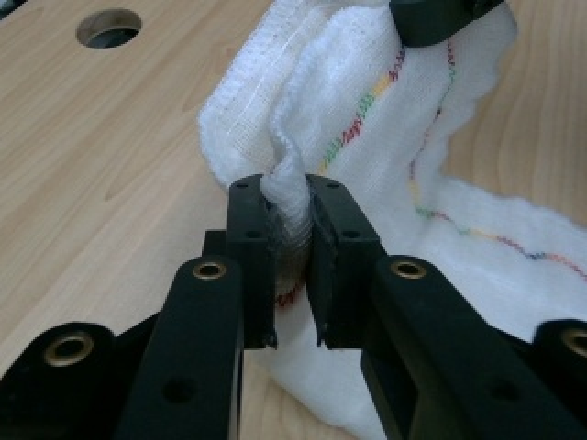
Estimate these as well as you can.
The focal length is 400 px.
The spot at pixel x=254, y=303 and the towel near x=345, y=120: which of them is farther from the lens?
Answer: the towel near x=345, y=120
The spot at pixel x=162, y=198 and the spot at pixel x=103, y=312: which of them is farther from the lens?
Answer: the spot at pixel x=162, y=198
The spot at pixel x=468, y=220 and the spot at pixel x=79, y=55: which of them is farther from the lens?
Answer: the spot at pixel x=79, y=55
The spot at pixel x=540, y=246 and the spot at pixel x=292, y=99: which of them is farther from the lens?
Answer: the spot at pixel x=540, y=246
Measure the spot at pixel x=79, y=55 to the towel near x=345, y=120, straight line.
Answer: 24.2 cm
